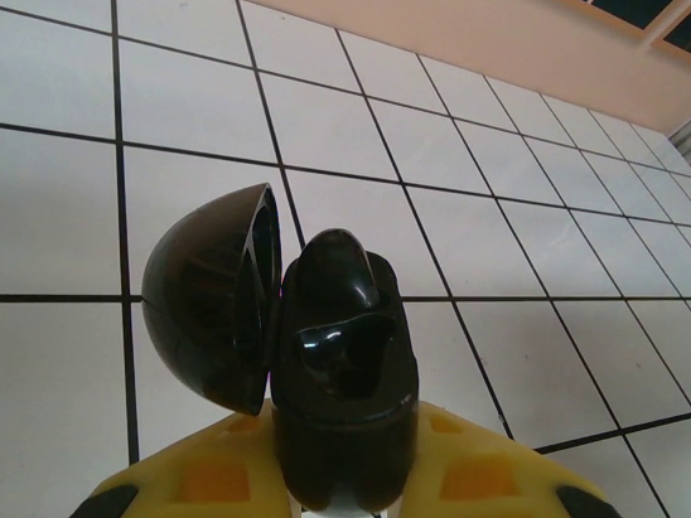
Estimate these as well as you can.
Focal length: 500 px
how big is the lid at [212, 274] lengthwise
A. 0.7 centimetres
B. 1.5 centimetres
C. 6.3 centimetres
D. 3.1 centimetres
D. 3.1 centimetres
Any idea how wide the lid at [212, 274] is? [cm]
2.0 centimetres
